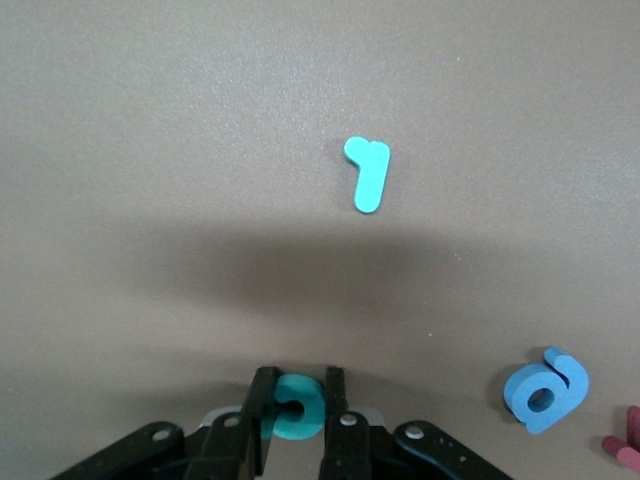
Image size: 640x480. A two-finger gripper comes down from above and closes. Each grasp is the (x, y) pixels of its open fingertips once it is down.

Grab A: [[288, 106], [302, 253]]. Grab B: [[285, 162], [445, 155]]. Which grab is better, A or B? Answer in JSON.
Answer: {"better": "B", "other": "misses"}

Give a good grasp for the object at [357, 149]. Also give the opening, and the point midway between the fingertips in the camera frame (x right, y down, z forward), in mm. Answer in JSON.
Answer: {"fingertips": [[315, 174], [415, 174]], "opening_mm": 38, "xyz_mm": [16, -26, 145]}

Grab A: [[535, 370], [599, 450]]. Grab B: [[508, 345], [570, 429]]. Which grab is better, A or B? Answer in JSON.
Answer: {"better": "B", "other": "finger_hits_object"}

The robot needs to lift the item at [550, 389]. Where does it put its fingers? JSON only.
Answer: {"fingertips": [[509, 347], [572, 423]]}

